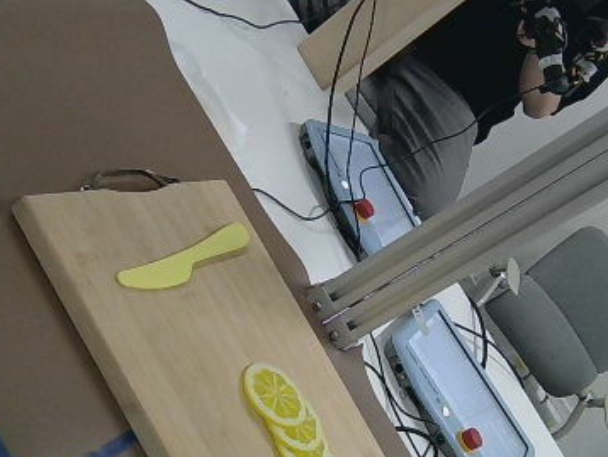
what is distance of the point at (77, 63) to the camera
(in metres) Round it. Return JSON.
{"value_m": 0.69}
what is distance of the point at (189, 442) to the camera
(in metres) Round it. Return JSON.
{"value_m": 0.52}
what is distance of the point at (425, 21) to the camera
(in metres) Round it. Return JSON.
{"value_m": 1.36}
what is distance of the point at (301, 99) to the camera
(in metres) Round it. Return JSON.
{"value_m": 1.31}
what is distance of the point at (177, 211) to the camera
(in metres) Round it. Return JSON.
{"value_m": 0.65}
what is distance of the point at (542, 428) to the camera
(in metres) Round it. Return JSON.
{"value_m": 1.38}
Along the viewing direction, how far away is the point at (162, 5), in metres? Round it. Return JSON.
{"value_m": 1.10}
